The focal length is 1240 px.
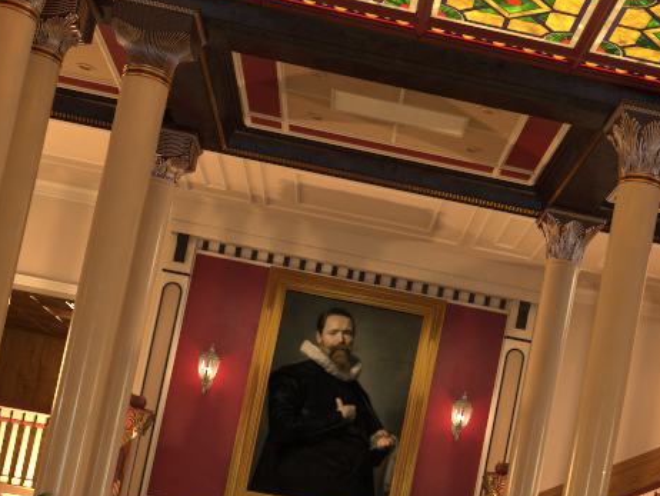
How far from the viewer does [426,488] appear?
1726 centimetres

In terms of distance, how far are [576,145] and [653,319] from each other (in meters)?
7.13

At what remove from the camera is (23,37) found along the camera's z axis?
30.2 feet

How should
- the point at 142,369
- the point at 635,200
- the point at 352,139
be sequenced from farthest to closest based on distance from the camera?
the point at 142,369, the point at 352,139, the point at 635,200

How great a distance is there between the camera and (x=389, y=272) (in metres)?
17.6

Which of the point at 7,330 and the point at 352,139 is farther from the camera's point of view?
the point at 7,330

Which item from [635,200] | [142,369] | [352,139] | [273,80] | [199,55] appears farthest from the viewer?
[142,369]

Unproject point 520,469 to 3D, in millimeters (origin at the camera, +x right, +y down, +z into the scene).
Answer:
(1971, 2250, 12474)

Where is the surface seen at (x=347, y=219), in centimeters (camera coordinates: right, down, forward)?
(24, -36, 1698)

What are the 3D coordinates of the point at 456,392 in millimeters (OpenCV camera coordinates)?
(1810, 2036, 17556)

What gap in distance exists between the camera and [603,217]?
12885mm

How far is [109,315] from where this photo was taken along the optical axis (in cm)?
960

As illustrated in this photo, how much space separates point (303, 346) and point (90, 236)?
26.8 ft

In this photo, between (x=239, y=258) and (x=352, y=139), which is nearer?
(x=352, y=139)

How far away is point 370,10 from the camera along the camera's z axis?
9.93 meters

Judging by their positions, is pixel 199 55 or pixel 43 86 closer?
pixel 43 86

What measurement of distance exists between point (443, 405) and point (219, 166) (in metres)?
4.71

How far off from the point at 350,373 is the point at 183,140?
5621mm

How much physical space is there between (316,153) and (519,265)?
4.96 meters

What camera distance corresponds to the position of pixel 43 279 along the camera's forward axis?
708 inches

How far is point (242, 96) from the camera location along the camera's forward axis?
41.3 ft

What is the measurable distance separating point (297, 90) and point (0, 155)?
3780 mm

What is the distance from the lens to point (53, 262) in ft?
59.6
